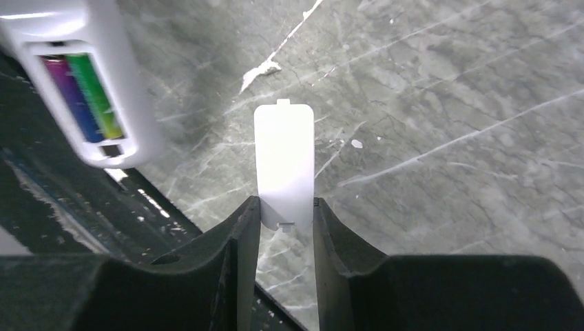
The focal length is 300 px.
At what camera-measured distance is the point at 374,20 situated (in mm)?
193

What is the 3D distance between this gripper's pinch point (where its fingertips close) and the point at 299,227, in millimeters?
15

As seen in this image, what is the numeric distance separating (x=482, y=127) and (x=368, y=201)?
0.09 m

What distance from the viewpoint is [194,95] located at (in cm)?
21.7

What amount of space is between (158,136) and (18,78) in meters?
0.16

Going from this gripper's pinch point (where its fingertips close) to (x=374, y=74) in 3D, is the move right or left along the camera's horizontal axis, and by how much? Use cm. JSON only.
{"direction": "right", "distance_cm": 5.7}

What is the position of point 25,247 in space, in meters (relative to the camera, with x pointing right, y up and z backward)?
(-0.235, -0.072, -0.255)

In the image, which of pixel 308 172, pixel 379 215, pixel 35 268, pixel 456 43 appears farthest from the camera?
pixel 379 215

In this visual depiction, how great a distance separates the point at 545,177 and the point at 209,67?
0.797ft

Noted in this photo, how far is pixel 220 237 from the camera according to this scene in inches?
3.56

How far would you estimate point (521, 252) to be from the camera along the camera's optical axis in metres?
0.21

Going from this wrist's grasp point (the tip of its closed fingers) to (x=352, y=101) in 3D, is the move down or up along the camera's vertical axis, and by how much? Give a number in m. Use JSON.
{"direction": "up", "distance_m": 0.062}

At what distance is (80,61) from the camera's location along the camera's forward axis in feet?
0.42

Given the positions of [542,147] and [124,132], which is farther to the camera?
[542,147]

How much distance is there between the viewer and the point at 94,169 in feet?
0.78

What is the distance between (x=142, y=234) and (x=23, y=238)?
0.356ft

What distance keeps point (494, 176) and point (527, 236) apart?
51mm

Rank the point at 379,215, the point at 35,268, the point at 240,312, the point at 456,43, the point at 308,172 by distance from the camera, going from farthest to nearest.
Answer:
the point at 379,215 > the point at 456,43 > the point at 308,172 > the point at 240,312 > the point at 35,268

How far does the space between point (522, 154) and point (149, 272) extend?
23.3 cm

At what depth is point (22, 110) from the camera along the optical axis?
9.19 inches

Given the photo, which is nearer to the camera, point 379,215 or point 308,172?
point 308,172

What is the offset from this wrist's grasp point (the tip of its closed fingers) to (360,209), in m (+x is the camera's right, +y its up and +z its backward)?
(0.052, -0.014, -0.070)

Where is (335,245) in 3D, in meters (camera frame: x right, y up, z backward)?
(0.010, -0.023, -0.083)

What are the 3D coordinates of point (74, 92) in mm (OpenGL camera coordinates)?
(-103, 33, -137)

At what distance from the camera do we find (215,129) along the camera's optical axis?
22.0cm

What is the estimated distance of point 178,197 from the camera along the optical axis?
235 mm
